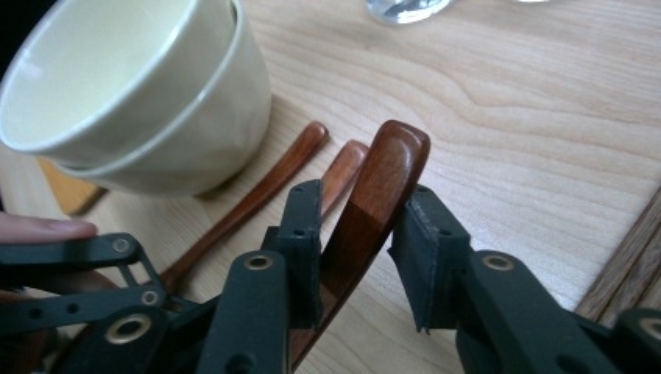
Operator: Give the depth of pixel column 658, row 139 relative to the camera.
a. 12 centimeters
b. 8 centimeters
Robot: a. 12 centimeters
Operator: How far away does pixel column 544, row 281 sit from the point where this was shot?
a. 34 centimeters
b. 20 centimeters
c. 12 centimeters
d. 59 centimeters
Robot: c. 12 centimeters
Operator: Which object lies further away from the lens, pixel column 491, row 49 or pixel column 566, row 285?
a. pixel column 566, row 285
b. pixel column 491, row 49
Robot: b. pixel column 491, row 49
Operator: Pixel column 544, row 281 to pixel column 471, row 158, how far?
a. 19 centimeters
b. 6 centimeters
c. 11 centimeters
d. 36 centimeters
Robot: b. 6 centimeters
Operator: Depth check: which is nearer the camera, pixel column 471, row 158 or pixel column 351, row 64?
a. pixel column 351, row 64
b. pixel column 471, row 158
Robot: b. pixel column 471, row 158
Operator: How long would a straight line from pixel column 491, row 49 to pixel column 566, row 285 be?
a. 22 centimeters
b. 12 centimeters
c. 7 centimeters
d. 39 centimeters
Robot: b. 12 centimeters
